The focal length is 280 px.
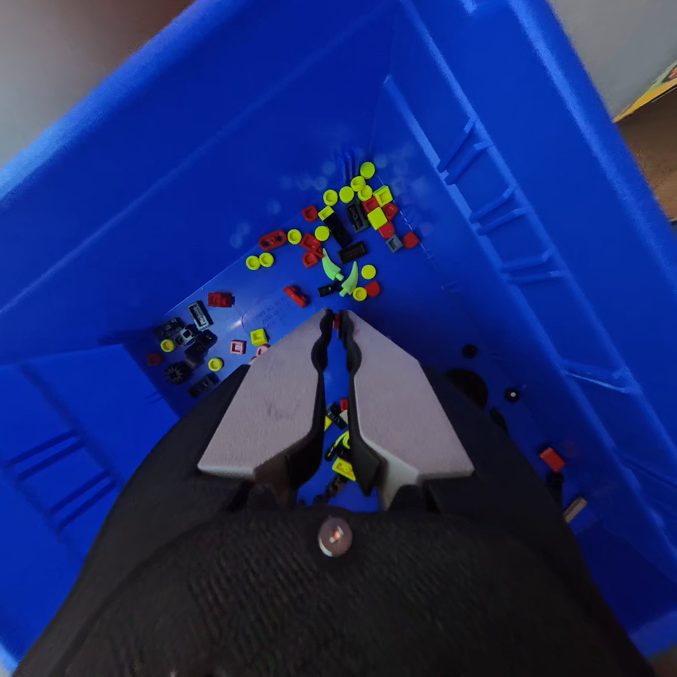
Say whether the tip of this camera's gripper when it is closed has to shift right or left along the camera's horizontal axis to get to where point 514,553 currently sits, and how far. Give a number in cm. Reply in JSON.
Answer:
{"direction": "right", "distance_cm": 3.0}

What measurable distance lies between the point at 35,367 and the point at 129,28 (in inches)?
7.20

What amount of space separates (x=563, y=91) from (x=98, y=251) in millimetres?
139

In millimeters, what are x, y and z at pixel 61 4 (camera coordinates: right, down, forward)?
(-148, -179, 152)

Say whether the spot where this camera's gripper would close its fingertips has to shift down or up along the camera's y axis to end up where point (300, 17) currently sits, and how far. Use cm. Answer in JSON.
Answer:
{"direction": "up", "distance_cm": 6.5}

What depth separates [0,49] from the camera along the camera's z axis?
6.12 inches

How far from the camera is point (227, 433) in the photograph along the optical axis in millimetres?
72

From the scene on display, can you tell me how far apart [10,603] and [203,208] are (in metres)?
0.14

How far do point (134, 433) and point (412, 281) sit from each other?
0.569ft

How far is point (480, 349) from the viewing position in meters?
0.17

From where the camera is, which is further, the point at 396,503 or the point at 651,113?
the point at 651,113

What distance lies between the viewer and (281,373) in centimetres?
9.2

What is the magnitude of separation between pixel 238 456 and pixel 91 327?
4.76 inches

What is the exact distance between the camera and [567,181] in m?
0.07

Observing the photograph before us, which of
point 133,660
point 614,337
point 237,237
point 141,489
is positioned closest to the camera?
point 133,660

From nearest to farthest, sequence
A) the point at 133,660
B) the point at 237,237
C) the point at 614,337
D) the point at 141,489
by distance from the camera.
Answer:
1. the point at 133,660
2. the point at 141,489
3. the point at 614,337
4. the point at 237,237

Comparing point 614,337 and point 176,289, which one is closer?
point 614,337

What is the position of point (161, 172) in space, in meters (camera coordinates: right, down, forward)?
(-0.053, -0.050, 0.086)

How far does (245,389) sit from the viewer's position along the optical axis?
3.37 inches

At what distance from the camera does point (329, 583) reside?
44 mm

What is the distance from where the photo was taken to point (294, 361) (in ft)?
0.32

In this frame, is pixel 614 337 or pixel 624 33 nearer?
pixel 614 337

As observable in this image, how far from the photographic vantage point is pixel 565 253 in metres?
0.09

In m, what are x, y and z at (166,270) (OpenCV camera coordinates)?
(-0.081, -0.032, 0.134)

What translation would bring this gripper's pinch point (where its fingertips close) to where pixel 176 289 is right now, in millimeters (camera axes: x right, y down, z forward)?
(-87, -12, 1)

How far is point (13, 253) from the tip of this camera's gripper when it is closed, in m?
0.12

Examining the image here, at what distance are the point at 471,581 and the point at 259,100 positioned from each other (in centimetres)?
12.4
